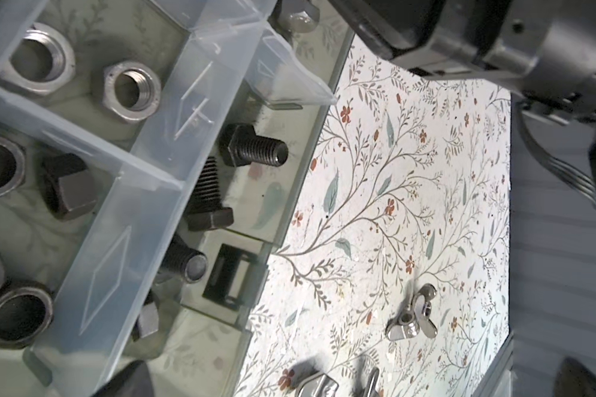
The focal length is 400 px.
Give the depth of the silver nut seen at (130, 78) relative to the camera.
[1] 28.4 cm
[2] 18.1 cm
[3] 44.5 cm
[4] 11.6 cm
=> 2
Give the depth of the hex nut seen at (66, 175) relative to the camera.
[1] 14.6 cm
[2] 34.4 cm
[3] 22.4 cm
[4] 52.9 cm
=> 1
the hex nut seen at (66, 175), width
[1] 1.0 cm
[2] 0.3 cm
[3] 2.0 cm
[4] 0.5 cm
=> 3
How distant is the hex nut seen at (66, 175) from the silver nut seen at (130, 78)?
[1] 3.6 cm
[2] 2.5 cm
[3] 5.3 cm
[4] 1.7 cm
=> 3
